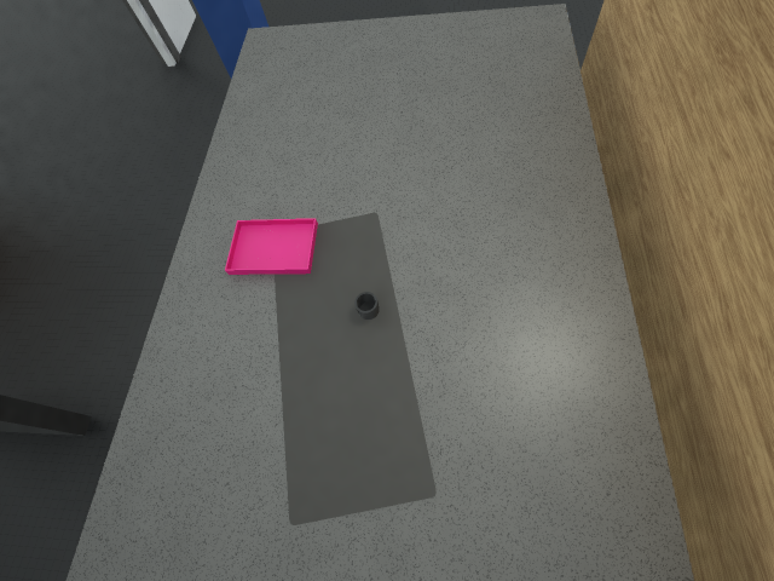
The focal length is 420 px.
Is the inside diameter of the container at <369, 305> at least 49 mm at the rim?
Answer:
No
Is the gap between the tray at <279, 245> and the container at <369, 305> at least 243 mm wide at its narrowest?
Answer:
No
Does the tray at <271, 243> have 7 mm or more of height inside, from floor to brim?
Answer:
Yes
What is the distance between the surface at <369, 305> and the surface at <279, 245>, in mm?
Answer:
216
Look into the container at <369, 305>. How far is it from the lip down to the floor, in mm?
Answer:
27
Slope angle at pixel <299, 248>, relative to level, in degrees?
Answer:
0
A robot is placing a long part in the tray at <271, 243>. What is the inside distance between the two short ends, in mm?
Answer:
149
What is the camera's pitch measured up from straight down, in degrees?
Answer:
27
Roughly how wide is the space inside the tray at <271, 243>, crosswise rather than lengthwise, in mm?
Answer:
104
